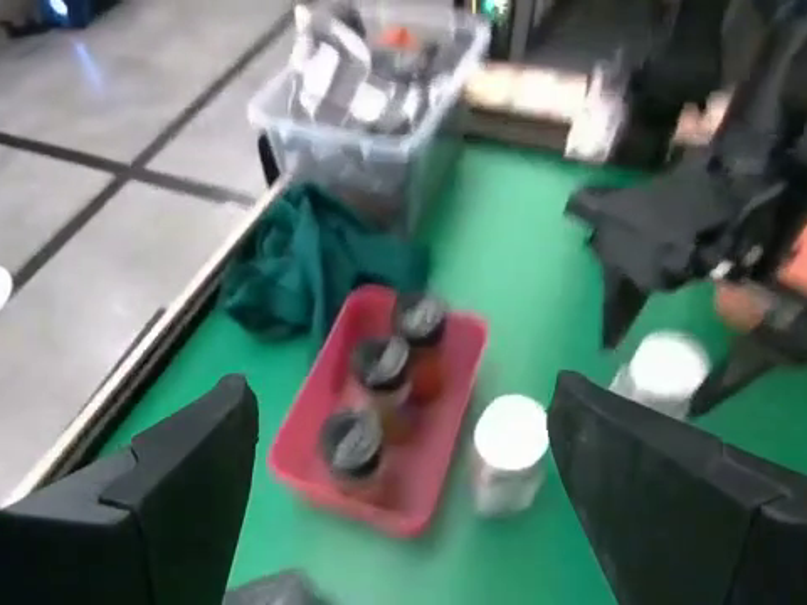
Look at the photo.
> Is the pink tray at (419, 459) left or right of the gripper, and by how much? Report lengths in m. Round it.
Right by 0.05 metres
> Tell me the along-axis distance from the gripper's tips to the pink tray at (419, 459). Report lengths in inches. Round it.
11 inches
